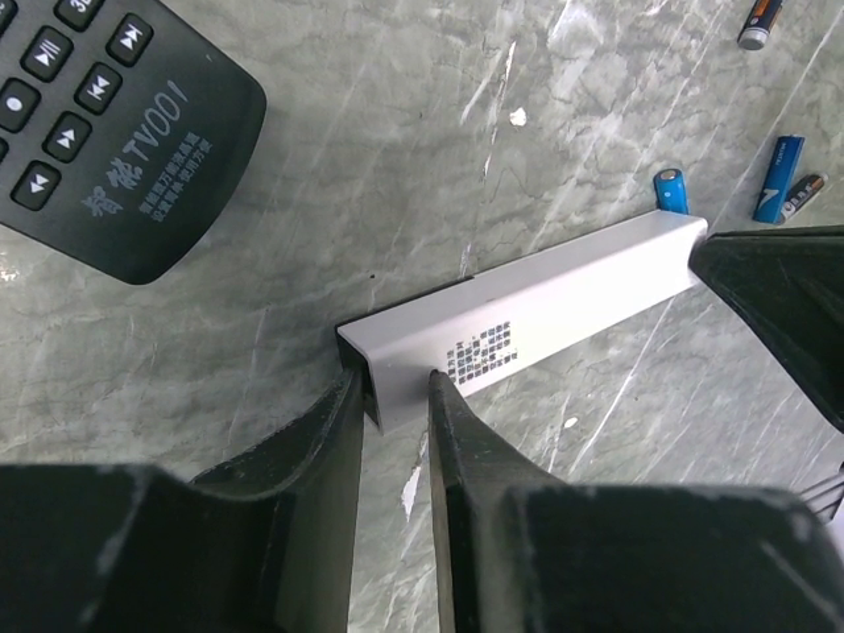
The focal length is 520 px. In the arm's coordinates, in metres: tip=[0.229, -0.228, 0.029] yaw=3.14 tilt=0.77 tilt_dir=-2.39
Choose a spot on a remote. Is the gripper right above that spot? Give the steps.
Remote: at (129, 121)
Going straight down, the gripper lands at: (399, 381)
Gap right in the picture ≈ -0.057 m
Gap up in the picture ≈ 0.071 m
Picture right, in the arm's axes = (cos(yaw), sin(yaw)) = (cos(3.14), sin(3.14)) = (-1.000, 0.002)
Picture up, in the arm's axes = (-sin(yaw), cos(yaw)) = (-0.002, -1.000)
Move = gap right × picture right + gap up × picture up = -0.057 × (-1.000, 0.002) + 0.071 × (-0.002, -1.000) = (0.057, -0.071) m
Goal = tip + move = (0.229, -0.228) + (0.057, -0.071) = (0.286, -0.299) m
Distance to move = √(0.057² + (-0.071)²) = 0.091 m
Lined up (within 0.02 m)? 0.091 ≥ 0.02, so no
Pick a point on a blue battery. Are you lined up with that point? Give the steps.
Blue battery: at (789, 145)
Going straight down, the gripper lands at: (399, 381)
Gap right in the picture ≈ 0.233 m
Gap up in the picture ≈ 0.058 m
Picture right, in the arm's axes = (cos(yaw), sin(yaw)) = (cos(3.14), sin(3.14)) = (-1.000, 0.002)
Picture up, in the arm's axes = (-sin(yaw), cos(yaw)) = (-0.002, -1.000)
Move = gap right × picture right + gap up × picture up = 0.233 × (-1.000, 0.002) + 0.058 × (-0.002, -1.000) = (-0.233, -0.058) m
Goal = tip + move = (0.229, -0.228) + (-0.233, -0.058) = (-0.004, -0.286) m
Distance to move = √((-0.233)² + (-0.058)²) = 0.240 m
Lined up (within 0.02 m)? 0.240 ≥ 0.02, so no
